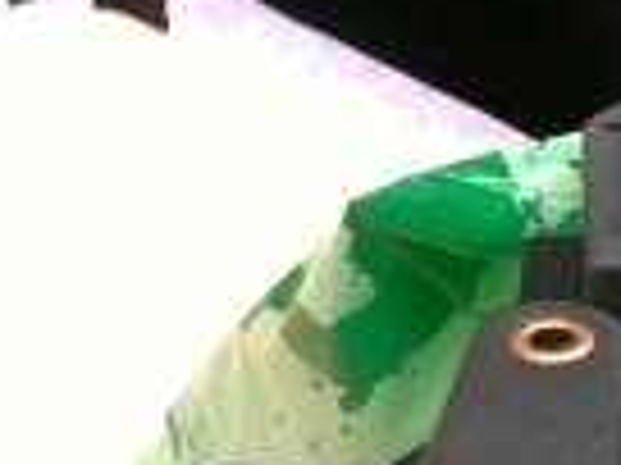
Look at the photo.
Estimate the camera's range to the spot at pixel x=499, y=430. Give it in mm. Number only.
64

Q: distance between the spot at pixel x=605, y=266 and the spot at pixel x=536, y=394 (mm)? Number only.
16

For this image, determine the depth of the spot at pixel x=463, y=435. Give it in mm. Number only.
64

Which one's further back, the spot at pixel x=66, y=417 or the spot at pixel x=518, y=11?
spot at pixel x=518, y=11

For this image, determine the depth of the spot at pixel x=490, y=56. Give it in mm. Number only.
1459

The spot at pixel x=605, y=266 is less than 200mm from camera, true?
Yep.

